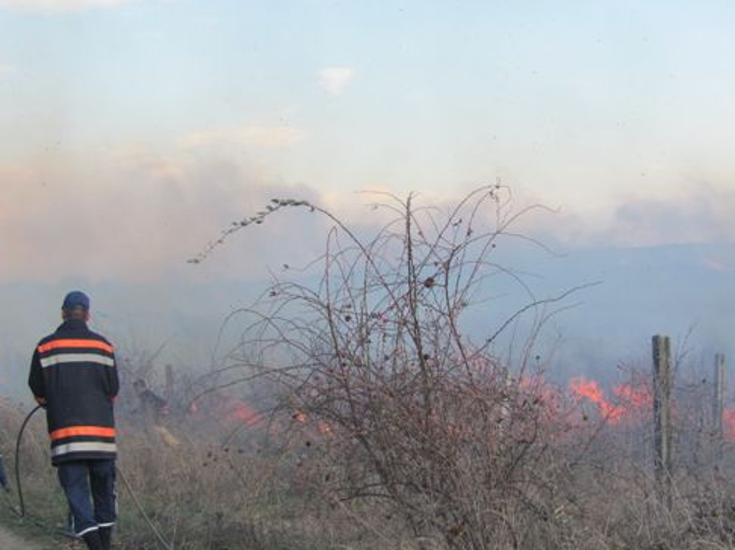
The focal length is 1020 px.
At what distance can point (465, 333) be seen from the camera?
287 inches

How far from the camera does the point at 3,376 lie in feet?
127

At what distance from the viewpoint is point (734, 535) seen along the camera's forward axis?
4990mm

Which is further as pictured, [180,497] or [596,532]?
[180,497]

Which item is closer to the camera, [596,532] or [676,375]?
[596,532]

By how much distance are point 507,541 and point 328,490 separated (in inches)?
63.8

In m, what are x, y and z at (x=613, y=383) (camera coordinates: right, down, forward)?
(2.42, 1.07, 9.96)

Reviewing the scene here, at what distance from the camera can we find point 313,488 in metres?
7.49

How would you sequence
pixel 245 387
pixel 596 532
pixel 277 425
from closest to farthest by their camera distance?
1. pixel 596 532
2. pixel 277 425
3. pixel 245 387

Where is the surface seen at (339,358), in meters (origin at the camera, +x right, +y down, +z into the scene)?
(-0.20, 0.60, 7.23)

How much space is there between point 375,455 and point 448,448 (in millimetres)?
614

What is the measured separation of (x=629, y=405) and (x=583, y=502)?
2195 mm

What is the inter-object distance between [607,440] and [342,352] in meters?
2.22

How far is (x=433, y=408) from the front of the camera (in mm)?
6899

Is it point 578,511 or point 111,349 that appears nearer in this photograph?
point 578,511

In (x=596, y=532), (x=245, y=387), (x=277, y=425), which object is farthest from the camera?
(x=245, y=387)

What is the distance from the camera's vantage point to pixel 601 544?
543cm

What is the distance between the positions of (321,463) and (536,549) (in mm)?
1923

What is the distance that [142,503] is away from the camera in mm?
9678

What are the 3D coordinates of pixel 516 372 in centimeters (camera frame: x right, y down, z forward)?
(107, 70, 730)

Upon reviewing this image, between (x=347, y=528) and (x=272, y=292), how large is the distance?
5.93ft

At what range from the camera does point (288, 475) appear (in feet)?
28.2

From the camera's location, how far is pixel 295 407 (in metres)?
7.37
